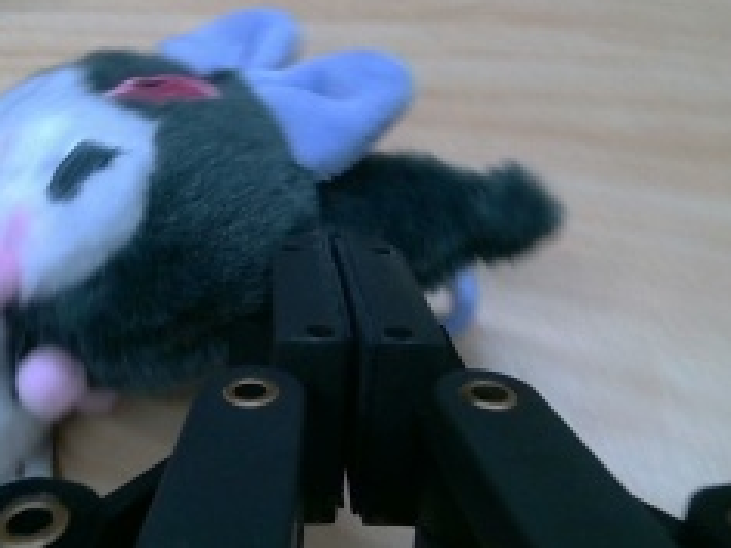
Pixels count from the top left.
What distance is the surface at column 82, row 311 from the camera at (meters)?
0.096 meters

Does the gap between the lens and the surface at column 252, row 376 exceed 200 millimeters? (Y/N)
N

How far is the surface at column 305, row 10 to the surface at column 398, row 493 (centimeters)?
14.9 centimeters

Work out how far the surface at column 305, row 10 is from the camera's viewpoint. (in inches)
7.4 inches

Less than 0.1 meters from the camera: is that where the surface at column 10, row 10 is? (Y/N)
N

